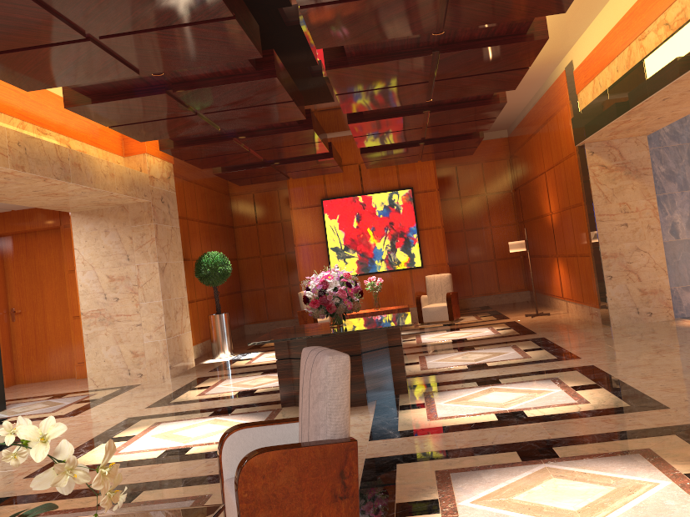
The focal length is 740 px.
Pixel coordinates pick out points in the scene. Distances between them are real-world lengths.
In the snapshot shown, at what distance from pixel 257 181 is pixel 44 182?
21.9ft

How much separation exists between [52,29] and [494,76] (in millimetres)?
4870

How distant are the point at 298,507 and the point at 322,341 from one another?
13.0ft

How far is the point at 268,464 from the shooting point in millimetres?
3311

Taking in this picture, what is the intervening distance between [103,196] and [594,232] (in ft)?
23.4

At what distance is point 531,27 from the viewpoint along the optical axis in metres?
6.96

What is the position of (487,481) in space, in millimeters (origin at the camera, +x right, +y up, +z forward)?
(843, -1316, 4436)

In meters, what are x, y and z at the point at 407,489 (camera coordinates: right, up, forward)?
(0.37, -1.38, 4.49)

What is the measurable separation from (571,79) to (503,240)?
7.11 m

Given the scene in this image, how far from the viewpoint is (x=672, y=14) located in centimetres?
705

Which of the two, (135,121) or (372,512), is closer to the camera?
(372,512)

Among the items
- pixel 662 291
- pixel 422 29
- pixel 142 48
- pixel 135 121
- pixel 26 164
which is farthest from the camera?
pixel 662 291

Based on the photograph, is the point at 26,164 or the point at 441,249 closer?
the point at 26,164

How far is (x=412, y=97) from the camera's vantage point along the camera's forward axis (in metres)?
8.79

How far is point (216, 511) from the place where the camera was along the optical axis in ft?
9.51

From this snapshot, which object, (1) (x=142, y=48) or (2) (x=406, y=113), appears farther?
(2) (x=406, y=113)

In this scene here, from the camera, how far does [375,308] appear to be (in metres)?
13.1

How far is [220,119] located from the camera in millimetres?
8731

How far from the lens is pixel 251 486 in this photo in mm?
3286

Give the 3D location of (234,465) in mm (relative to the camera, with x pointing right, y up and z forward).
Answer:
(-571, -1066, 3870)

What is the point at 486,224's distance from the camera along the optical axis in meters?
17.8

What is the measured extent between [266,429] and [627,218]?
332 inches

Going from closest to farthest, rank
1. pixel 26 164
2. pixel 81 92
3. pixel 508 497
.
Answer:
pixel 508 497, pixel 81 92, pixel 26 164
